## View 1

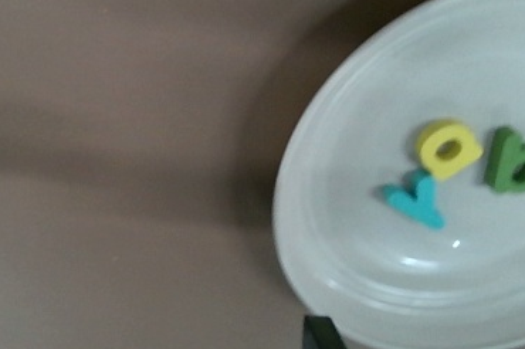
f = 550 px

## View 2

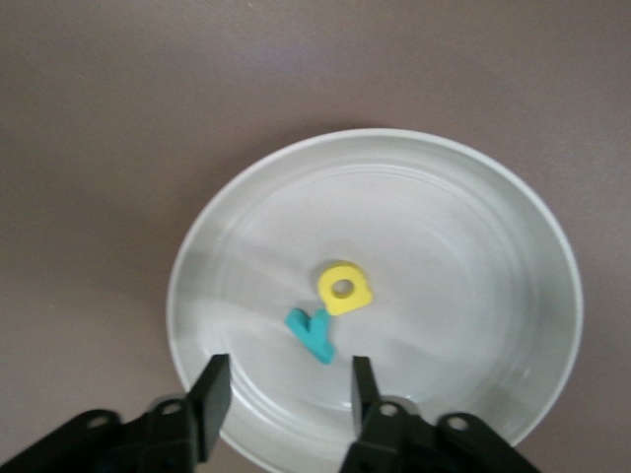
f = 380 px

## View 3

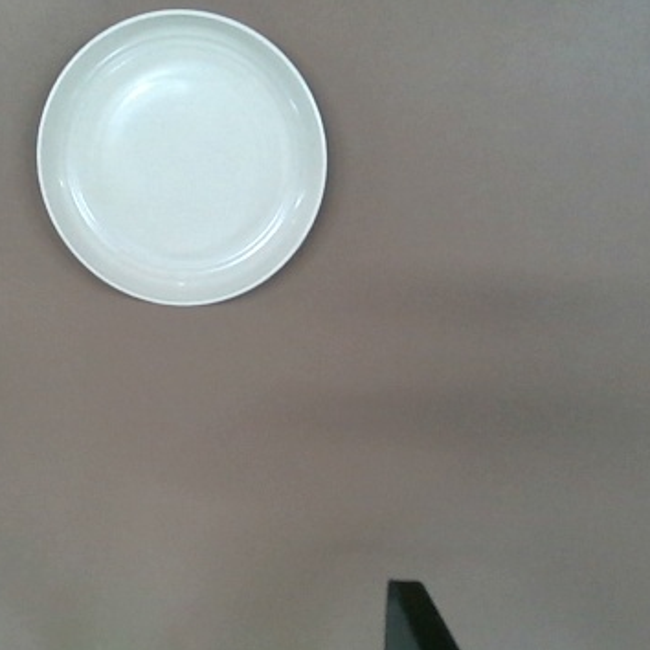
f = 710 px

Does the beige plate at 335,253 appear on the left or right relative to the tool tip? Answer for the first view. Right, judging by the image.
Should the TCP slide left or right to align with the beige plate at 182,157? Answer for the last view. Pretty sure it's left.
